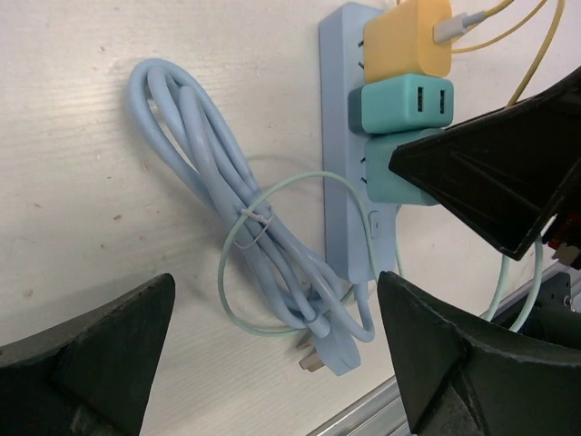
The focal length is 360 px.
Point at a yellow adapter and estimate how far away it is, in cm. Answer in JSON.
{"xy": [400, 47], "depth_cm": 19.0}
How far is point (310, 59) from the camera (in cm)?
22.7
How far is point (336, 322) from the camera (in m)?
0.227
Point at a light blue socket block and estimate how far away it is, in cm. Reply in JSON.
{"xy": [341, 27], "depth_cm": 20.7}
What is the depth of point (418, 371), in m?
0.104
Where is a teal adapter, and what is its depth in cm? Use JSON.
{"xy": [408, 102], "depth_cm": 17.8}
